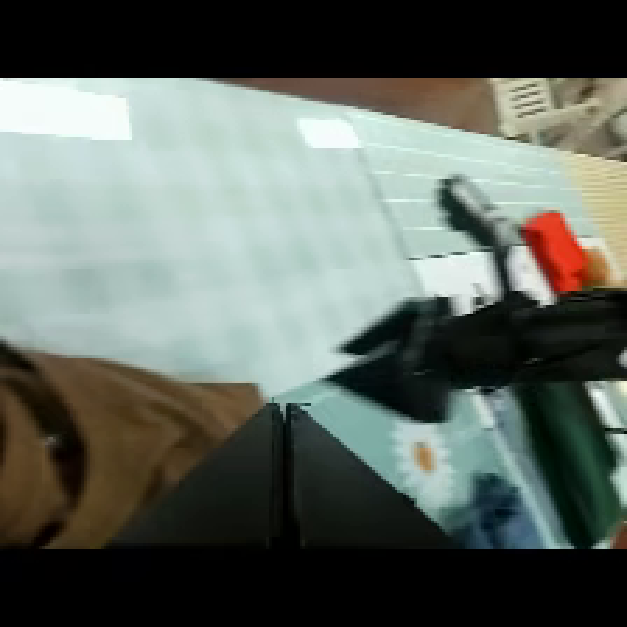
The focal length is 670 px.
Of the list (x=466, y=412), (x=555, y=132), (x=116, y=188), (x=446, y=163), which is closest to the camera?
(x=116, y=188)

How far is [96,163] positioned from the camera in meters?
0.616

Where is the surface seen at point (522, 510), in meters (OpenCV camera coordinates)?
(0.297, 0.241, 0.870)

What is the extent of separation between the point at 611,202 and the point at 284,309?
1.670 meters

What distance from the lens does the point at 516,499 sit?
888 mm

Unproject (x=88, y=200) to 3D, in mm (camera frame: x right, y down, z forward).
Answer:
(-180, -110, 593)

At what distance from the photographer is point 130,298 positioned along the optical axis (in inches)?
23.07

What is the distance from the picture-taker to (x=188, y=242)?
66.6 cm

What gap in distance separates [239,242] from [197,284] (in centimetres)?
9.3

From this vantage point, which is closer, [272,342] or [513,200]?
[272,342]

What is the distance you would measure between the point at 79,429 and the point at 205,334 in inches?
6.91

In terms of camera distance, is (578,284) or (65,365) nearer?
(65,365)

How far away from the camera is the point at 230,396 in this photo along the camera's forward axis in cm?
61.6

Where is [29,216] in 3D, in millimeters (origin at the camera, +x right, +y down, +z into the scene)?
(-212, -87, 543)

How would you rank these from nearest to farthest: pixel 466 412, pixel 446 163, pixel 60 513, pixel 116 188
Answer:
1. pixel 60 513
2. pixel 116 188
3. pixel 466 412
4. pixel 446 163

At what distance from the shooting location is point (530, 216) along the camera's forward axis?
1454 millimetres

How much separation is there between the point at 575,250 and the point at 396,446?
3.224ft

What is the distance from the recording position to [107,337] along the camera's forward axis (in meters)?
0.553

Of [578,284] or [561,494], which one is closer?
[561,494]

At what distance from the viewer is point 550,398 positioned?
1.010 metres

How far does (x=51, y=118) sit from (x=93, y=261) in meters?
0.140

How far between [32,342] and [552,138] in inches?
143.33

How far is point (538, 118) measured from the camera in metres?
3.555
